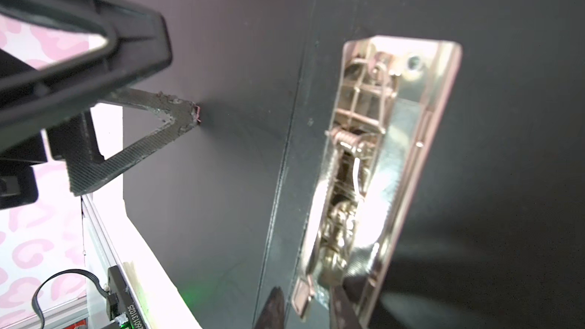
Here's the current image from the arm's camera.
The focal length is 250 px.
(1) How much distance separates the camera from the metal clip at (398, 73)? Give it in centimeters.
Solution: 7.6 centimeters
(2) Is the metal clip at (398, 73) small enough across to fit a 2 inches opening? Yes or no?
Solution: Yes
